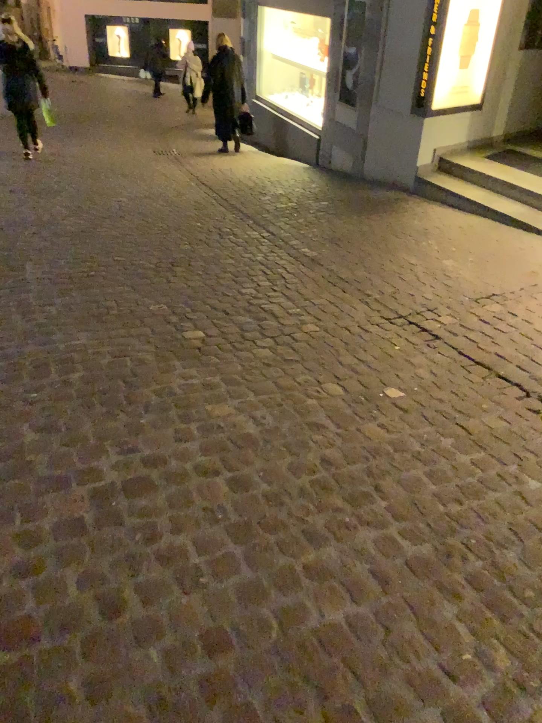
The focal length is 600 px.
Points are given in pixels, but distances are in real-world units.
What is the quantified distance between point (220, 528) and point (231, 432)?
0.51 meters

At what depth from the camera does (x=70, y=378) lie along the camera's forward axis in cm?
249

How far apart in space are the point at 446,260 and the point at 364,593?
3.09 metres

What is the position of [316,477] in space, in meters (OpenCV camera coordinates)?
(0.16, 0.41, 2.01)

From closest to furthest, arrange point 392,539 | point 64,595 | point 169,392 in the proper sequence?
1. point 64,595
2. point 392,539
3. point 169,392

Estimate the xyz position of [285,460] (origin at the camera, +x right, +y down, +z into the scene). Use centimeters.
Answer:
(5, 37, 208)

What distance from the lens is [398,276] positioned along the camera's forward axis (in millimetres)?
3932

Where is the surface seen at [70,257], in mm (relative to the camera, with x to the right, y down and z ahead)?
(-1307, -634, 3922)

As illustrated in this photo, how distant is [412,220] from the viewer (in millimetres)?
4938

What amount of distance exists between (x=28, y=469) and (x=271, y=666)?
1.03m

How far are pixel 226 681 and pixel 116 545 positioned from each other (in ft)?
1.68

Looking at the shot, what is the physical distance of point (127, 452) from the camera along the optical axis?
2.06 m

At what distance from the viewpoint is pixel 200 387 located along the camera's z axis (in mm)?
2512

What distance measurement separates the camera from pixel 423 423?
93.0 inches

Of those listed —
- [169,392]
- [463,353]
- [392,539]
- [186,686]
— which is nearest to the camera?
[186,686]

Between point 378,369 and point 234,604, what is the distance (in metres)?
1.48

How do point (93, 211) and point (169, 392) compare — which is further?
point (93, 211)

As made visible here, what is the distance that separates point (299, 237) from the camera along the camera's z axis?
4.57 m

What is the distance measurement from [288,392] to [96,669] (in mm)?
1382

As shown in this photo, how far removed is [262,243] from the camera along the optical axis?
14.6 ft

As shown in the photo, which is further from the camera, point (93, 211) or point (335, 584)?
point (93, 211)

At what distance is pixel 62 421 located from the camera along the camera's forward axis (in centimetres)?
220
